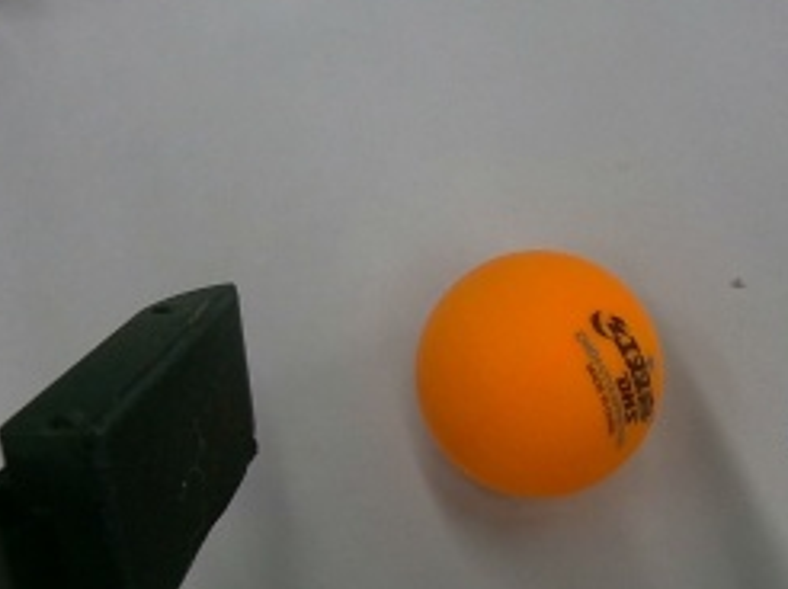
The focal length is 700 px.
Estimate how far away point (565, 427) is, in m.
0.100
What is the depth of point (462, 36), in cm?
16.0
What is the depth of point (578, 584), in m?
0.125
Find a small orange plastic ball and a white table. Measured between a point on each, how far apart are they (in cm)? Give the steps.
Small orange plastic ball: pixel (536, 372), depth ≈ 9.9 cm
White table: pixel (763, 116), depth ≈ 15.1 cm
Offset across the image ≈ 7.6 cm
Depth offset = 15.1 - 9.9 = 5.2 cm
Total distance = √(offset across the image² + depth offset²) = √(7.6² + 5.2²) = 9.2 cm
